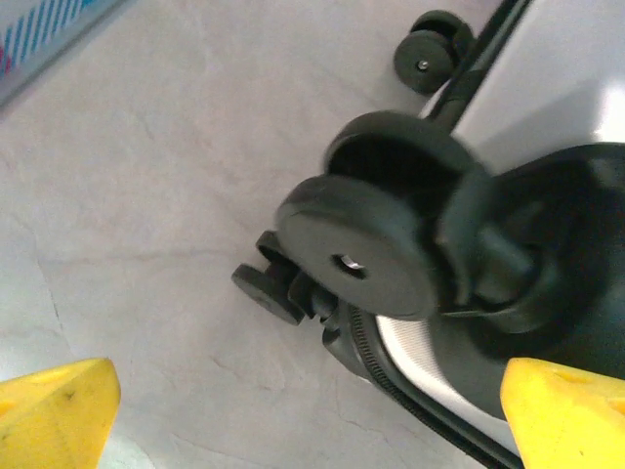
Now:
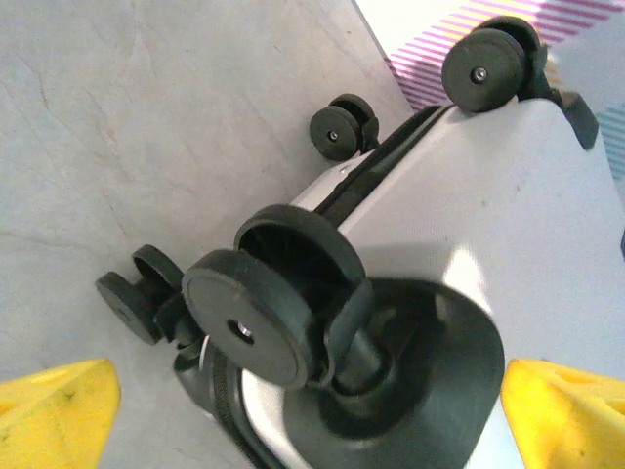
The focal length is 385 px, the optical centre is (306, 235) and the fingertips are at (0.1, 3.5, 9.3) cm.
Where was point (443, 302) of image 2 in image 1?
[606, 166]
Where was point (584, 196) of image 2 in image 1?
out of view
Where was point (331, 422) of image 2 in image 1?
[488, 349]
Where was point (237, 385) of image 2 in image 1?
[377, 337]
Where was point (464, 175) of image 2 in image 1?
[593, 7]
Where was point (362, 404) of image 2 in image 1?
[521, 316]
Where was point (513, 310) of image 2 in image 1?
out of view
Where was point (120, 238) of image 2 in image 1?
[242, 233]
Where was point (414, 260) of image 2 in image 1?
[550, 128]
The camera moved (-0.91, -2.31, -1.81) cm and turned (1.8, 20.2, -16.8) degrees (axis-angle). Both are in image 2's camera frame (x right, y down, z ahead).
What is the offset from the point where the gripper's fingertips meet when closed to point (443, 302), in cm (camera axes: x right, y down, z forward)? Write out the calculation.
In image 1: (606, 166)
Lens distortion: small
With the camera's turn undone = (606, 166) rotated by (-1.8, -20.2, 16.8) degrees = (434, 245)
Parallax in y = 245 − 302 = -57 px
Pixels from centre = 245 − 235 = 10 px
Depth = (focal length × move down − pixels from centre × move ahead) ÷ parallax = (385 × (-2.31) − 10 × (-1.81)) ÷ (-57) = (-889.35 − (-18.1)) ÷ (-57) = -871.25 ÷ (-57) = 15.3 cm
Right of the camera = (x − centre x) × depth ÷ focal length = (443 − 306) × 15.3 ÷ 385 = 5.4 cm
Down from the camera = (y − centre y) × depth ÷ focal length = (302 − 235) × 15.3 ÷ 385 = 2.7 cm
From the fingertips = (right, down, depth) − fingertips = (5.4, 2.7, 15.3) − (0.1, 3.5, 9.3) = (5.3, -0.8, 6.0) cm
Would the fingertips close on that exact spot? no
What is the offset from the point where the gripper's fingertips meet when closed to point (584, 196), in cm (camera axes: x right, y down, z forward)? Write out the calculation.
In image 1: out of view, so can't triangulate
Estimated depth ≈ 23.3 cm
Right of the camera ≈ 17.1 cm
Down from the camera ≈ -2.4 cm
From the fingertips = (right, down, depth) − fingertips = (17.1, -2.4, 23.3) − (0.1, 3.5, 9.3) = (17.0, -5.9, 14.0) cm
Would the fingertips close on that exact spot? no
